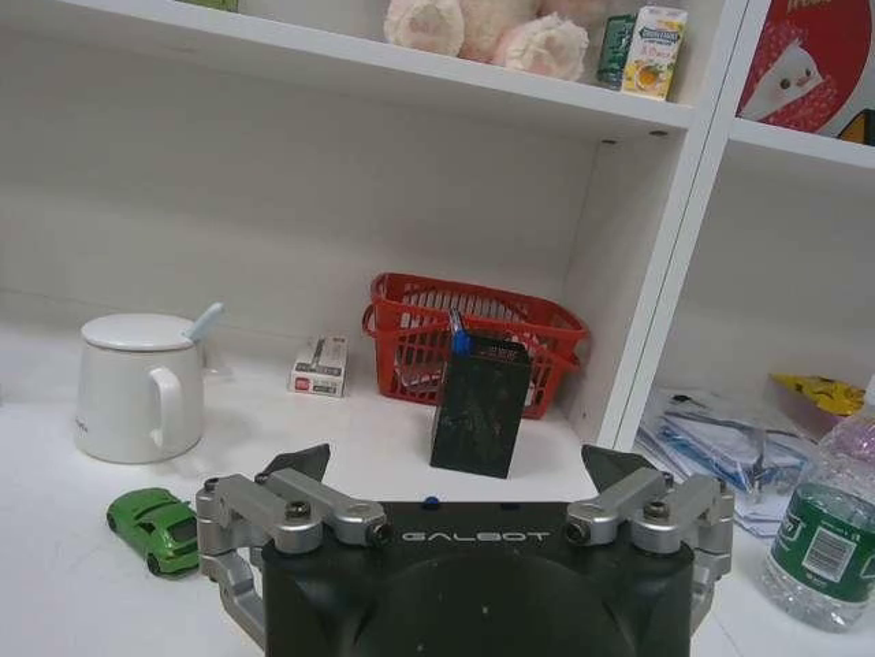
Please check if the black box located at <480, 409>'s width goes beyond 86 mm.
No.
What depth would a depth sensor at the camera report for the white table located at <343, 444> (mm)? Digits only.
477
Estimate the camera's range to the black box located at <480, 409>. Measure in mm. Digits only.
451
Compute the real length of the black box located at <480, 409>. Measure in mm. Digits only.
124
